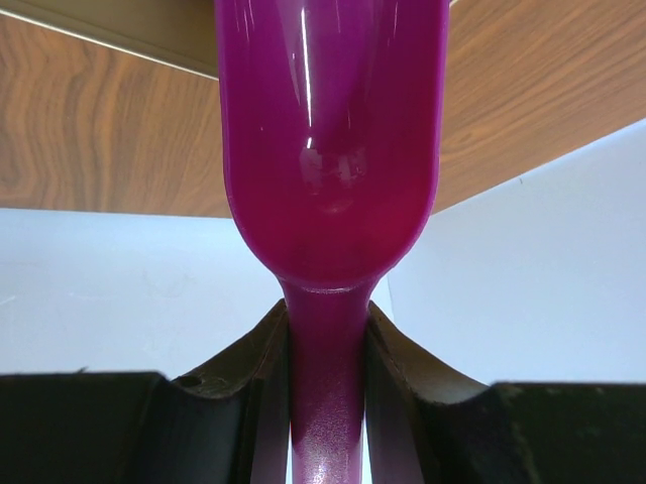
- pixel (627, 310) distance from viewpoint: 15 inches
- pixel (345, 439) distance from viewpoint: 4 inches
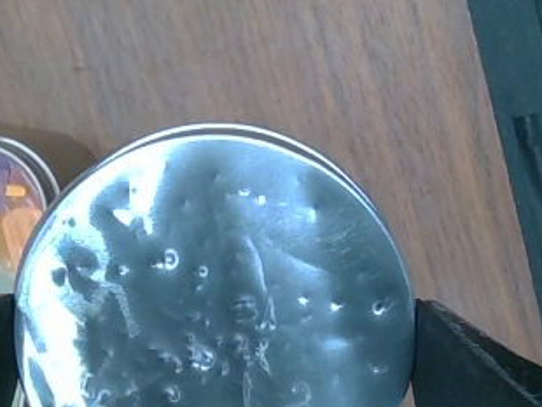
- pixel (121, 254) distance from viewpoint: 5 inches
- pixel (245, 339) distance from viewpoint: 5 inches
